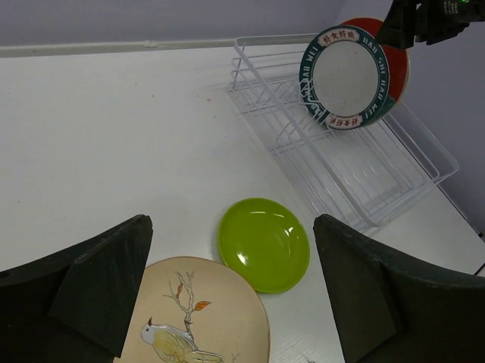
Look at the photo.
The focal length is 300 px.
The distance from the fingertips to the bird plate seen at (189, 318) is 27.4 centimeters.
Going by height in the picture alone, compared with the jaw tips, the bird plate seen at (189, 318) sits lower.
